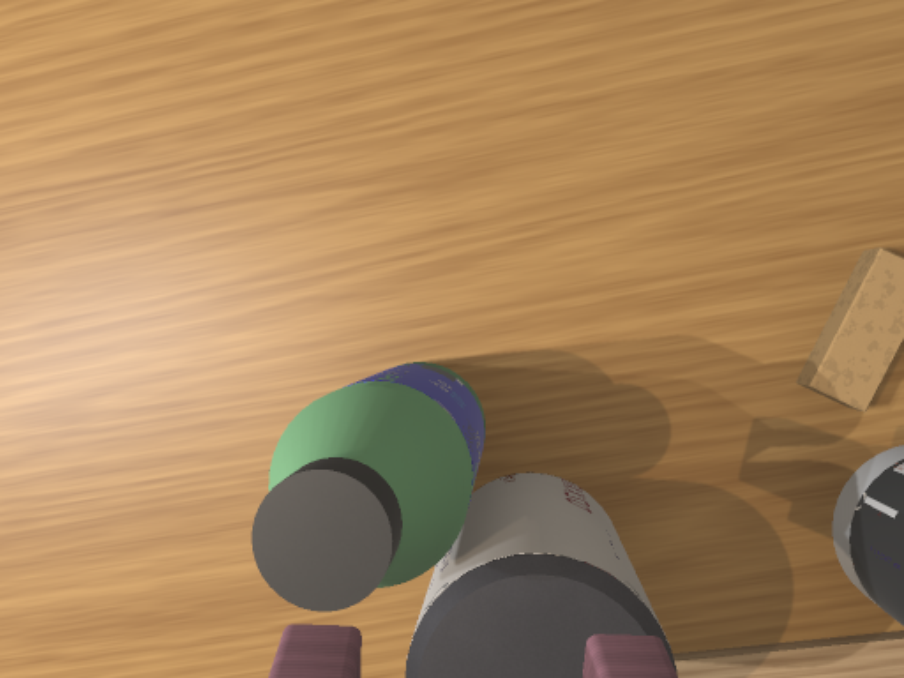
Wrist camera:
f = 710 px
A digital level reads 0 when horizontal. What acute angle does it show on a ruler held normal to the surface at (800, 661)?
90 deg
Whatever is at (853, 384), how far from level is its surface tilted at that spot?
0 deg
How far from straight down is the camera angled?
5 deg
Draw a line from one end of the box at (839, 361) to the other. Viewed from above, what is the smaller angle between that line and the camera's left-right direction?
64 deg
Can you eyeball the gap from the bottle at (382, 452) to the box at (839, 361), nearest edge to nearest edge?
0.126 m
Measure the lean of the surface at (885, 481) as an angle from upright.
0 deg
